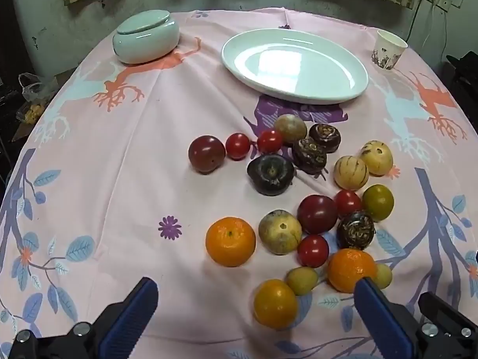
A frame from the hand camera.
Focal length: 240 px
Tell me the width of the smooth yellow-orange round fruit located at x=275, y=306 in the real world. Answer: Roughly 3.7 centimetres.
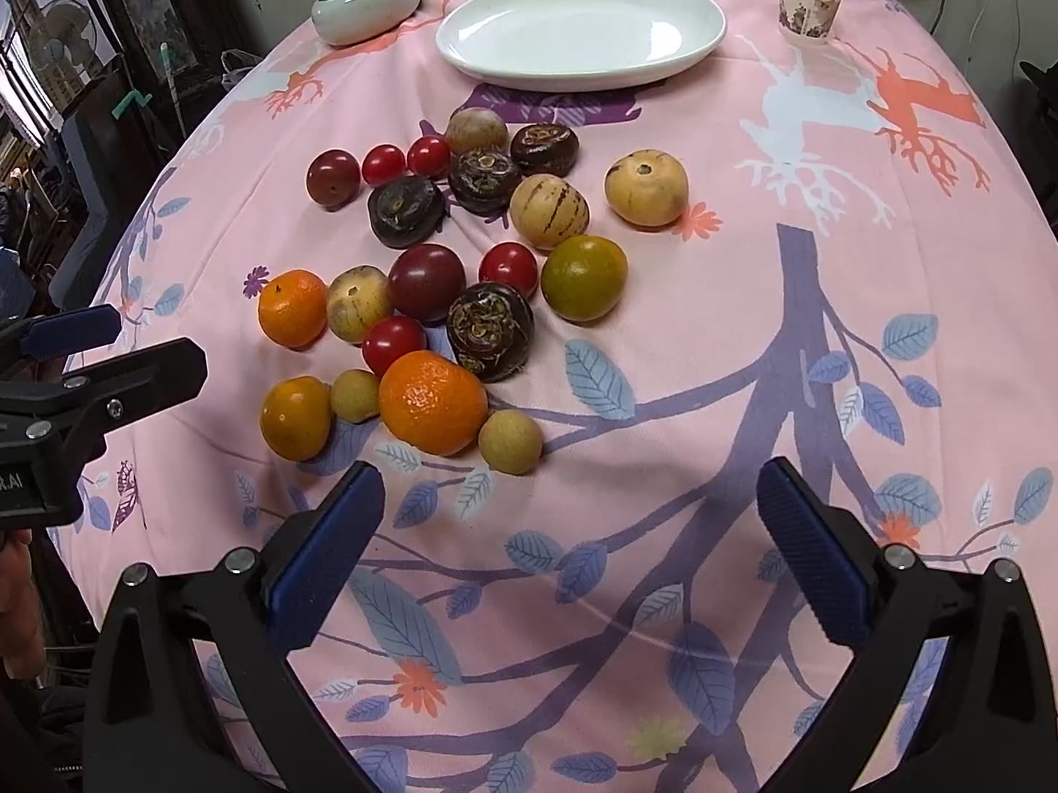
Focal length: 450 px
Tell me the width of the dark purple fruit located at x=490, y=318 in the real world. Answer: Roughly 3.9 centimetres.
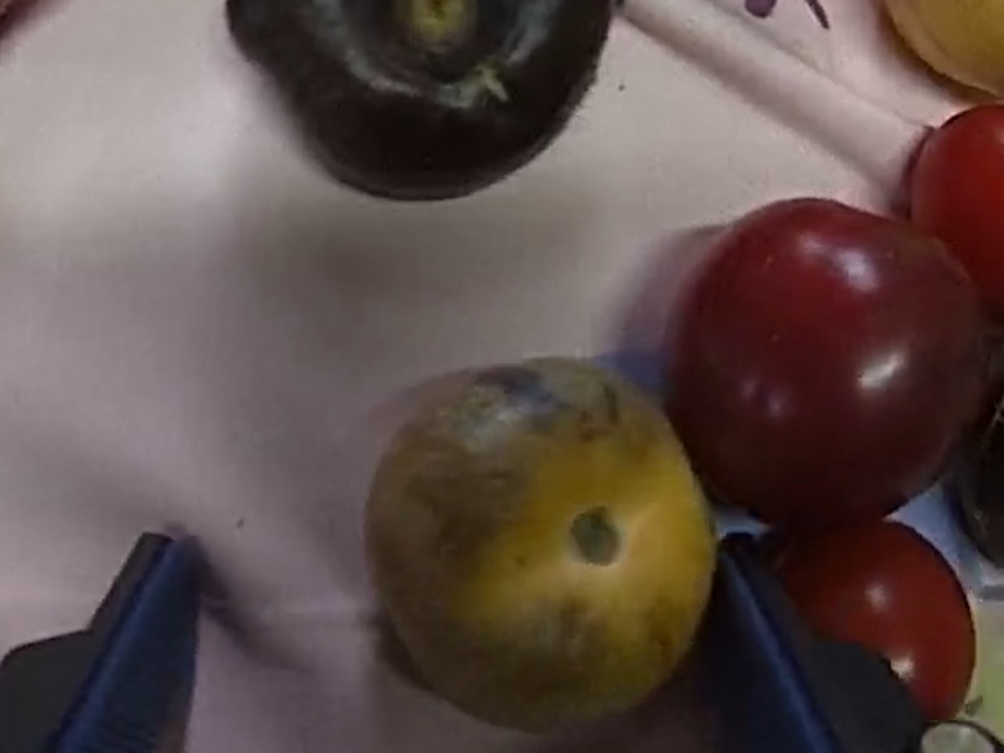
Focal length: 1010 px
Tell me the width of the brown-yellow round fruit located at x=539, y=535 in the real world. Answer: Roughly 3.7 centimetres.
